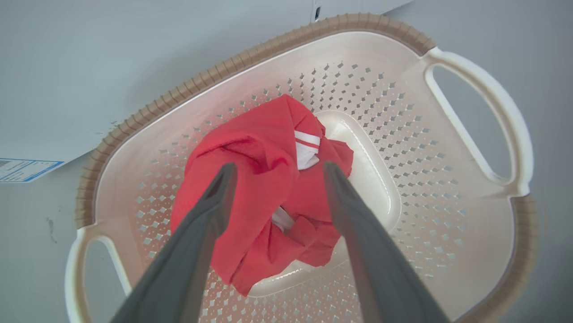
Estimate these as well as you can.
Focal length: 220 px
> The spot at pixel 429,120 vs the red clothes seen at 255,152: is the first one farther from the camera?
yes
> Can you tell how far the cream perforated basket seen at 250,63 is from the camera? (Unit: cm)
It's 16.7 centimetres away.
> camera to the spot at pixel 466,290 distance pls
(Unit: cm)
Looks like 15.4 centimetres.
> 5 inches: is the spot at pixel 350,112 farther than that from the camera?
yes
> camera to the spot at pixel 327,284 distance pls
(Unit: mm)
The depth is 254 millimetres.
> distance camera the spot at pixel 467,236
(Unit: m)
The depth is 0.182 metres.
